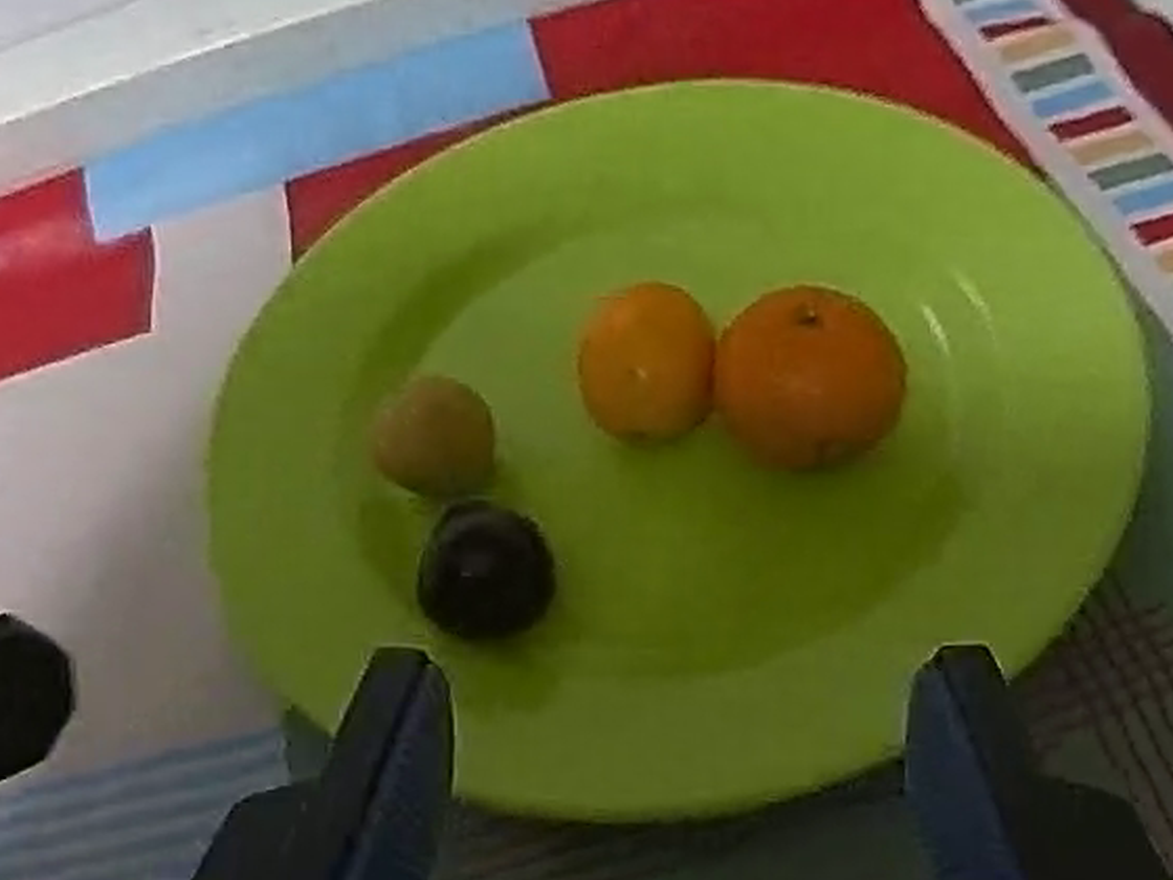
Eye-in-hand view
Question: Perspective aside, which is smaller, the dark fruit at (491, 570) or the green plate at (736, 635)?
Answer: the dark fruit

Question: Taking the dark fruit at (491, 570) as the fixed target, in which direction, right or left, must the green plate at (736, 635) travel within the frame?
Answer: left

